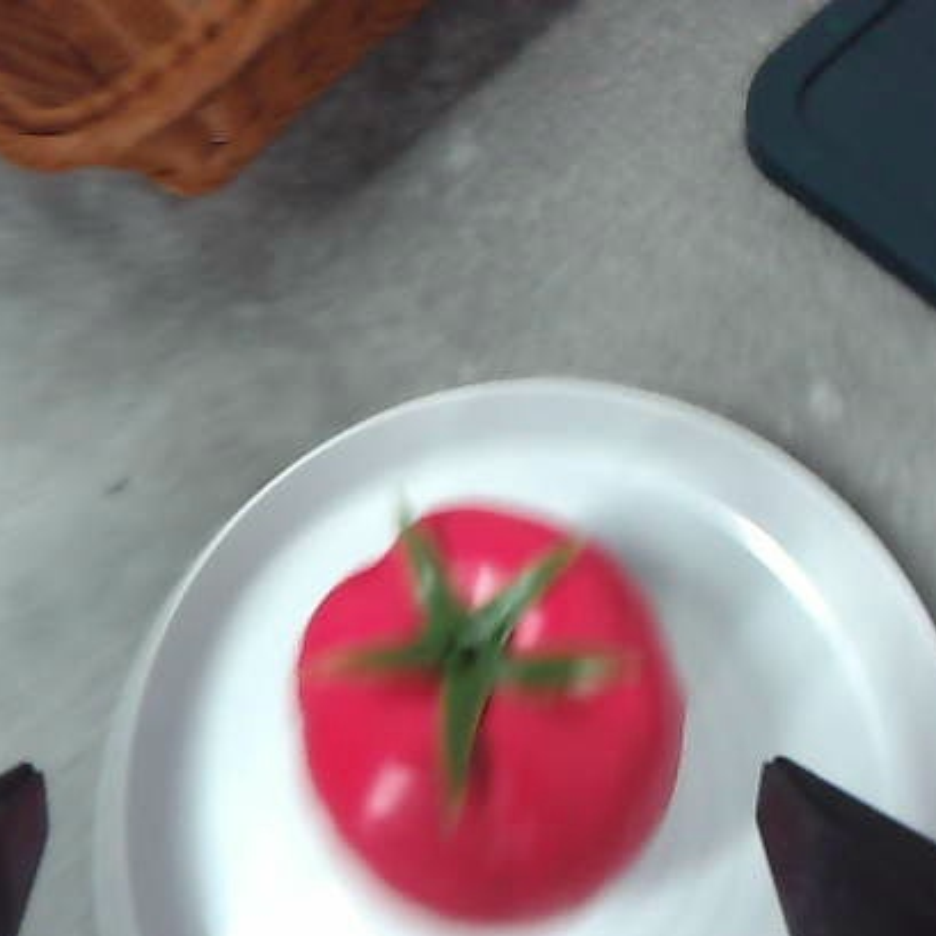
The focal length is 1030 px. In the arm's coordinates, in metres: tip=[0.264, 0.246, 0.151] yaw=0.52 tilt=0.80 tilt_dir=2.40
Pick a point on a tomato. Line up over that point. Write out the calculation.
Tomato: at (488, 712)
Spot straight below the gripper: (509, 846)
Gap right in the image ≈ -0.001 m
Gap up in the image ≈ 0.022 m
Image right, in the arm's axes = (cos(yaw), sin(yaw)) = (cos(0.52), sin(0.52)) = (0.868, 0.497)
Image up, in the arm's axes = (-sin(yaw), cos(yaw)) = (-0.497, 0.868)
Move = gap right × image right + gap up × image up = -0.001 × (0.868, 0.497) + 0.022 × (-0.497, 0.868) = (-0.012, 0.019) m
Goal = tip + move = (0.264, 0.246) + (-0.012, 0.019) = (0.252, 0.265) m
Distance to move = √((-0.012)² + 0.019²) = 0.022 m
Lined up to begin with (within 0.02 m)? 0.022 ≥ 0.02, so no
